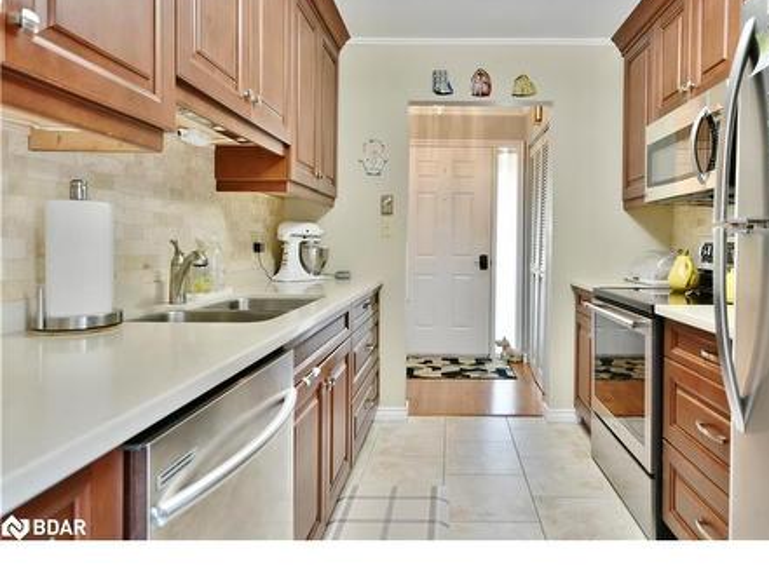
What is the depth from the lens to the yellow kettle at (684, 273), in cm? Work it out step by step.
Opposite edges: (682, 250), (682, 292)
True size parallel to the image plane ≈ 20.4 cm
Apparent size = 292 − 250 = 42 px
Focal length ≈ 490 px
Depth = focal length × true size ÷ apparent size = 490 × 20.4 ÷ 42 = 238.0 cm
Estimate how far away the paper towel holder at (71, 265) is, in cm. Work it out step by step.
Opposite edges: (77, 178), (77, 331)
True size parallel to the image plane ≈ 37.1 cm
Apparent size = 331 − 178 = 153 px
Depth = focal length × true size ÷ apparent size = 490 × 37.1 ÷ 153 = 118.8 cm
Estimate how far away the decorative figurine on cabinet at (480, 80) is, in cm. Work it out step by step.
Opposite edges: (481, 67), (481, 97)
True size parallel to the image plane ≈ 19.7 cm
Apparent size = 97 − 67 = 30 px
Depth = focal length × true size ÷ apparent size = 490 × 19.7 ÷ 30 = 321.8 cm
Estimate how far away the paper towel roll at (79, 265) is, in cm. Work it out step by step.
Opposite edges: (79, 200), (79, 316)
True size parallel to the image plane ≈ 28.0 cm
Apparent size = 316 − 200 = 116 px
Depth = focal length × true size ÷ apparent size = 490 × 28.0 ÷ 116 = 118.3 cm
